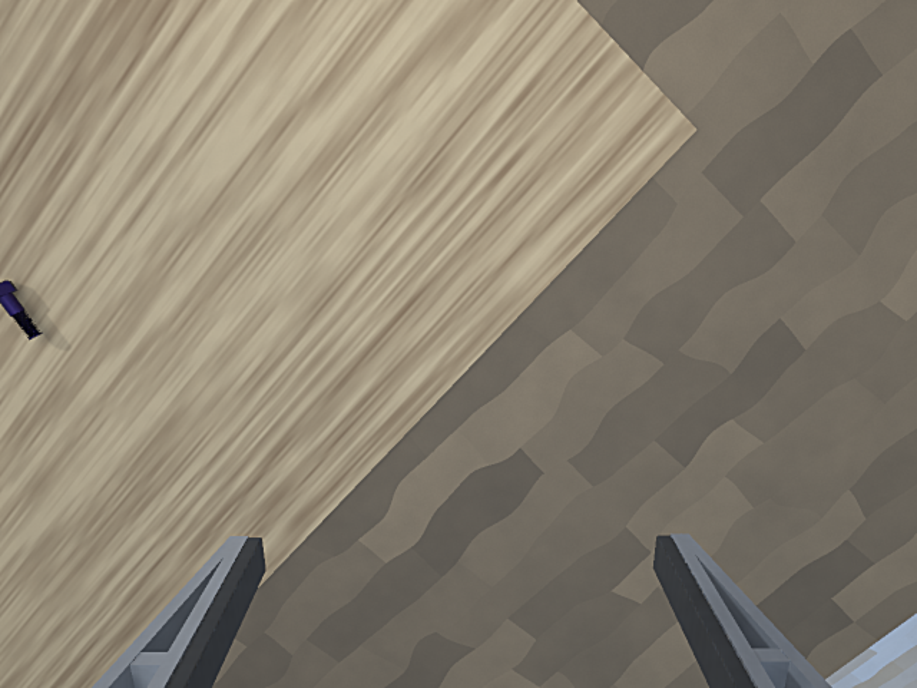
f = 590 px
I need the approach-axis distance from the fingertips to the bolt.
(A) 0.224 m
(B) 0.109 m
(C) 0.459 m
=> A
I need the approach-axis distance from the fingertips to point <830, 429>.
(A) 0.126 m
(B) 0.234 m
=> B
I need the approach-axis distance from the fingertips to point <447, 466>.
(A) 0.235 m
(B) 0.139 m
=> A
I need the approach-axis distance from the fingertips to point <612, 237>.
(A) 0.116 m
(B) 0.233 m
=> B
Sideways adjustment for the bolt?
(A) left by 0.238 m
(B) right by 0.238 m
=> A
